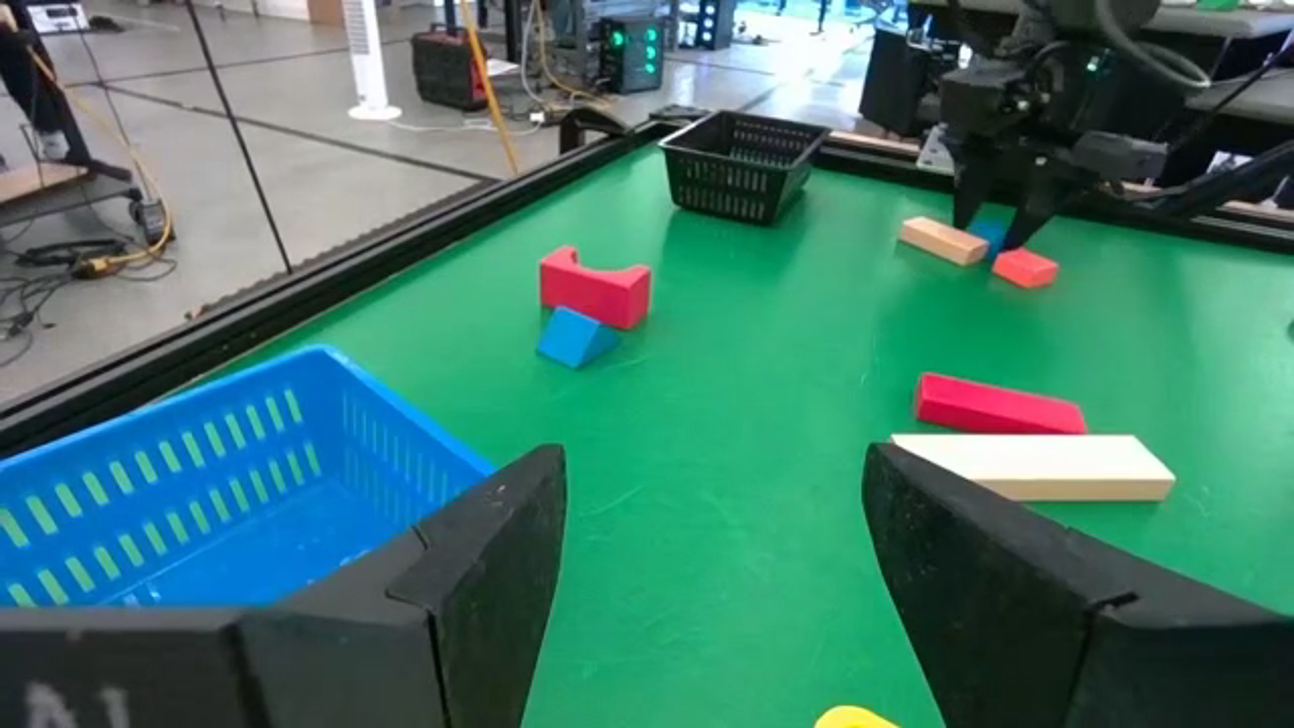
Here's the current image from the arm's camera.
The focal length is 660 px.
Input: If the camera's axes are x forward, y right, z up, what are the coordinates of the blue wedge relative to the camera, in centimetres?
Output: (35.3, -4.0, 1.8)
